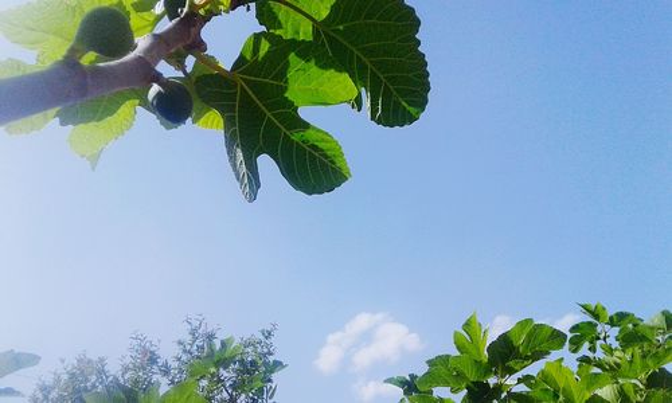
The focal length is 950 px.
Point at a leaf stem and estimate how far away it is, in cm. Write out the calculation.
Position in the image: (213, 66)
Endpoints: (191, 53), (237, 79)
Size in the image = √((237 - 191)² + (79 - 53)²) = 53 px
Actual size ≈ 3.6 cm
Depth = focal length · actual size / size in the image = 950 · 3.6 / 53 = 64.5 cm
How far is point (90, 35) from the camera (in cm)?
52.7
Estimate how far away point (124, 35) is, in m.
0.534
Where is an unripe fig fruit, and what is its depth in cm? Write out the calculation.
Position in the image: (105, 32)
Endpoints: (78, 28), (133, 39)
Size in the image = √((133 - 78)² + (39 - 28)²) = 56 px
Actual size ≈ 3.1 cm
Depth = focal length · actual size / size in the image = 950 · 3.1 / 56 = 52.6 cm
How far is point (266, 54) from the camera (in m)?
0.661
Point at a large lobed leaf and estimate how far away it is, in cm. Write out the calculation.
Position in the image: (277, 113)
Endpoints: (253, 35), (308, 194)
Size in the image = √((308 - 253)² + (194 - 35)²) = 168 px
Actual size ≈ 12.1 cm
Depth = focal length · actual size / size in the image = 950 · 12.1 / 168 = 68.4 cm
